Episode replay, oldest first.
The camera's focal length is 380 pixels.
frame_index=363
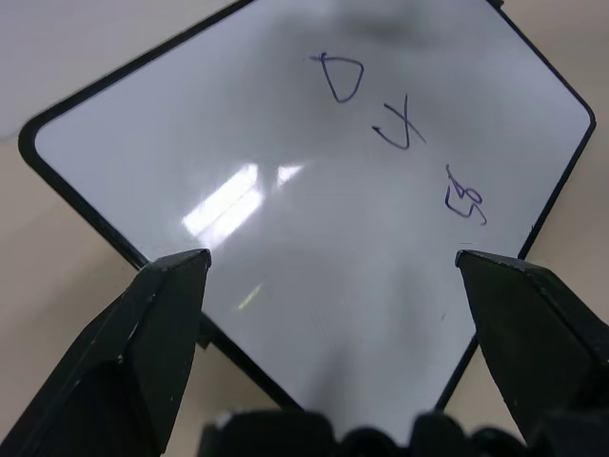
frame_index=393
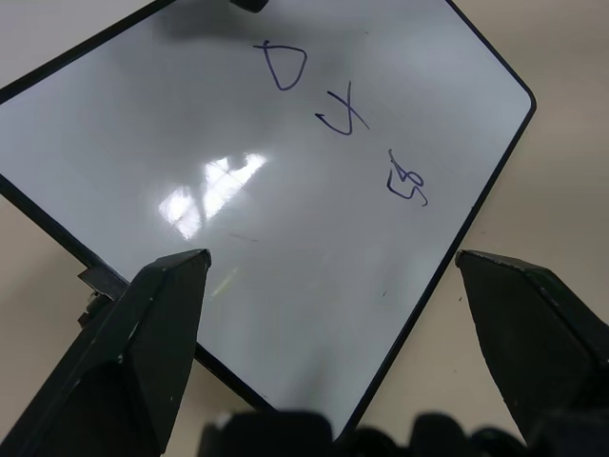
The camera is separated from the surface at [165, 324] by 7.1 centimetres.
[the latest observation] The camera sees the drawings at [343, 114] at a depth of 18.2 centimetres.
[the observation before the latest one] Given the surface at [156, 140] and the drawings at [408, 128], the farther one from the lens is the drawings at [408, 128].
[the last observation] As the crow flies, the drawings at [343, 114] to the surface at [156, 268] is 13.1 centimetres.
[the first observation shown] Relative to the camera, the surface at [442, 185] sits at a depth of 17.6 centimetres.
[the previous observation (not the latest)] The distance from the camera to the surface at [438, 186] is 17.5 centimetres.
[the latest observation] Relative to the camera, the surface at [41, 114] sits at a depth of 12.8 centimetres.
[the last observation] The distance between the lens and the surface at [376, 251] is 17.1 centimetres.
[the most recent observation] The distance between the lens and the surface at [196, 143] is 14.9 centimetres.
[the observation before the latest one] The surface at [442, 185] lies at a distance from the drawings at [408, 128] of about 3.1 centimetres.
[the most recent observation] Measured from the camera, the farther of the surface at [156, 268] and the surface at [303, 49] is the surface at [303, 49].
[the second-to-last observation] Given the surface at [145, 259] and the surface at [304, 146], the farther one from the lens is the surface at [304, 146].
